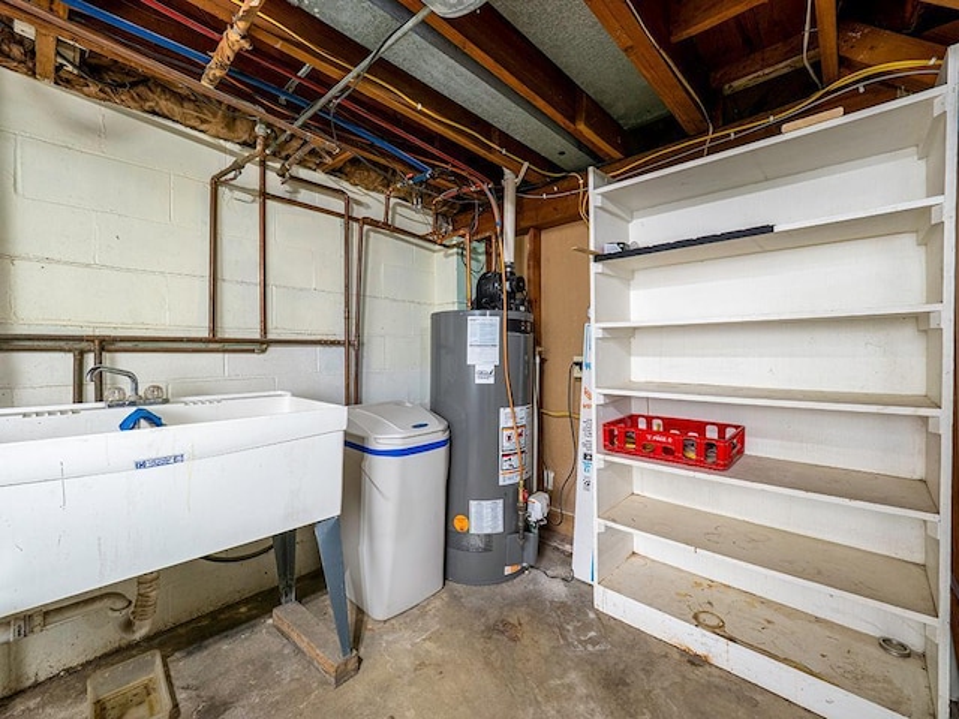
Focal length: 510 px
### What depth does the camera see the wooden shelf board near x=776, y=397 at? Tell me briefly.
Around 1.62 meters.

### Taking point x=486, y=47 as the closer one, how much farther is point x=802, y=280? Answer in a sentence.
Point x=802, y=280 is 0.27 meters farther back.

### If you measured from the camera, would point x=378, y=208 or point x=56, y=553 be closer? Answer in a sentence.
Pretty sure it's point x=56, y=553.

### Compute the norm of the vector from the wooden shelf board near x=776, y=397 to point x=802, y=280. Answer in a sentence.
I get 0.45 meters.

